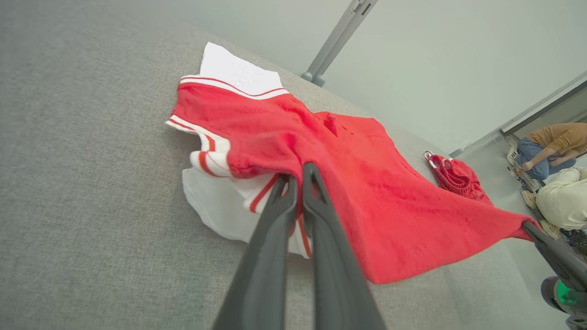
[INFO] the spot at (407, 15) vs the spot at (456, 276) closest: spot at (456, 276)
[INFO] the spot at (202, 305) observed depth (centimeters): 17.4
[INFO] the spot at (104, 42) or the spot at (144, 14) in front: spot at (104, 42)
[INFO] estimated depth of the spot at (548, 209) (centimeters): 207.8
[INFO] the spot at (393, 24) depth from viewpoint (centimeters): 66.0
